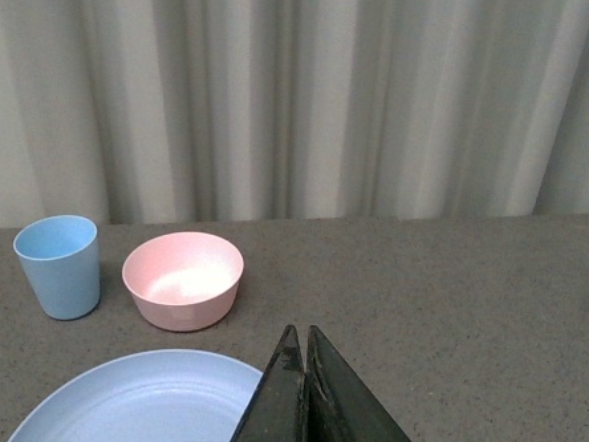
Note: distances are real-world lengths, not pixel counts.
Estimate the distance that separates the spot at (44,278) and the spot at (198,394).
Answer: About 0.181 m.
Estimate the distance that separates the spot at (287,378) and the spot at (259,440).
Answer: About 0.014 m.
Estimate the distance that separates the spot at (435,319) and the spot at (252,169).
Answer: About 0.284 m.
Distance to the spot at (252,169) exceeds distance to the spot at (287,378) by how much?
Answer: Just about 0.584 m.
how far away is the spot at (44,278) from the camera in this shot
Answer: Maybe 0.465 m.
